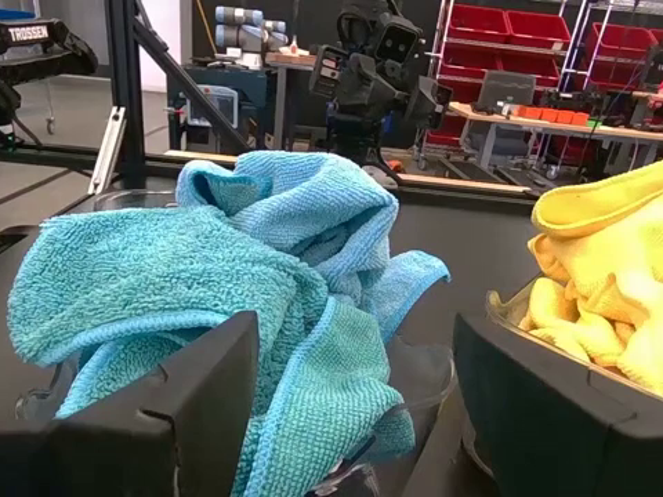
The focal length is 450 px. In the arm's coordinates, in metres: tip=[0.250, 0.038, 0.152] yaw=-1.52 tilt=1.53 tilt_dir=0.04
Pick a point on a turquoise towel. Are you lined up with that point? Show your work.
Turquoise towel: pixel (301, 199)
Spot straight below the gripper: below the image
Offset right in the image ≈ -0.017 m
Offset up in the image ≈ 0.119 m
Image right, in the arm's axes = (cos(yaw), sin(yaw)) = (cos(-1.52), sin(-1.52)) = (0.051, -0.999)
Image up, in the arm's axes = (-sin(yaw), cos(yaw)) = (0.999, 0.051)
Move = offset right · image right + offset up · image up = -0.017 · (0.051, -0.999) + 0.119 · (0.999, 0.051) = (0.118, 0.023) m
New position = tip + move = (0.250, 0.038) + (0.118, 0.023) = (0.368, 0.061) m
Distance to move = √(0.118² + 0.023²) = 0.120 m
Lined up (within 0.02 m)? 0.120 ≥ 0.02, so no
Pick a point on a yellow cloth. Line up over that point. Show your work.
Yellow cloth: pixel (644, 247)
Spot straight below the gripper: below the image
Offset right in the image ≈ 0.188 m
Offset up in the image ≈ 0.153 m
Image right, in the arm's axes = (cos(yaw), sin(yaw)) = (cos(-1.52), sin(-1.52)) = (0.051, -0.999)
Image up, in the arm's axes = (-sin(yaw), cos(yaw)) = (0.999, 0.051)
Move = offset right · image right + offset up · image up = 0.188 · (0.051, -0.999) + 0.153 · (0.999, 0.051) = (0.162, -0.180) m
New position = tip + move = (0.250, 0.038) + (0.162, -0.180) = (0.412, -0.142) m
Distance to move = √(0.162² + (-0.180)²) = 0.242 m
Lined up already (within 0.02 m)? 0.242 ≥ 0.02, so no
